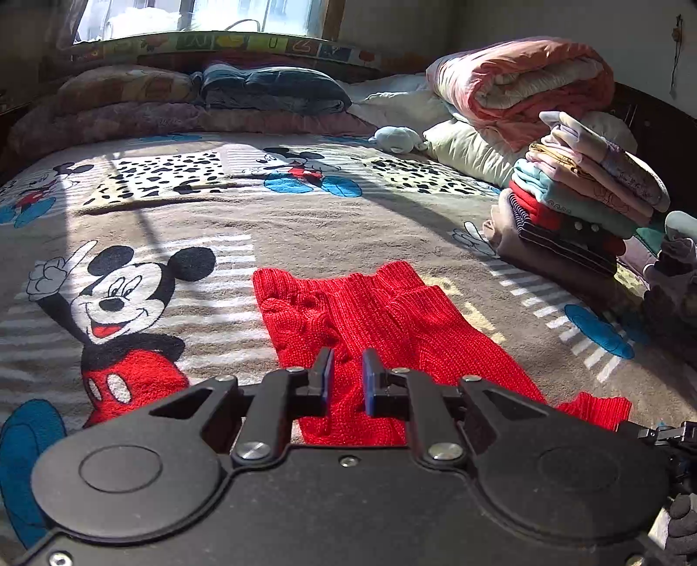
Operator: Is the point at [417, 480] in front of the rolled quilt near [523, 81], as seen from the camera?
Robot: yes
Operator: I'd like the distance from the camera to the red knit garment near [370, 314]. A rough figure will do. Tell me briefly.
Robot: Roughly 11 inches.
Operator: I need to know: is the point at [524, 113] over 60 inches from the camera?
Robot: no
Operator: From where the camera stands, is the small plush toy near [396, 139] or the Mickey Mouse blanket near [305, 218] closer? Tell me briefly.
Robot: the Mickey Mouse blanket
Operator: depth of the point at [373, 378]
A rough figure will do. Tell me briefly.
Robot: It's roughly 4 inches from the lens.
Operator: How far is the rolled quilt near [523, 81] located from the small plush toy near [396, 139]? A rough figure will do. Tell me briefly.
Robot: 18 inches or so.
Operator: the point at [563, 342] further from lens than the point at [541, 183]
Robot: no
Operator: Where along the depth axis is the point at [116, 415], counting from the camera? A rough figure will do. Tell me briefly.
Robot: Approximately 6 inches.
